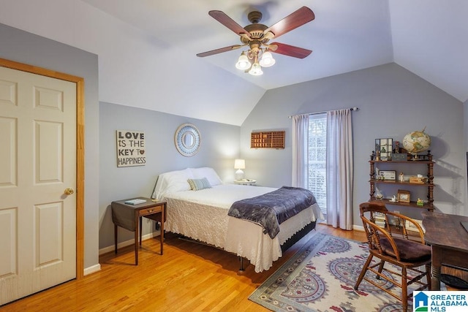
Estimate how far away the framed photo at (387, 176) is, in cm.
360.4
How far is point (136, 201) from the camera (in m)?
2.989
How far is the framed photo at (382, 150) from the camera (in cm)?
362.1
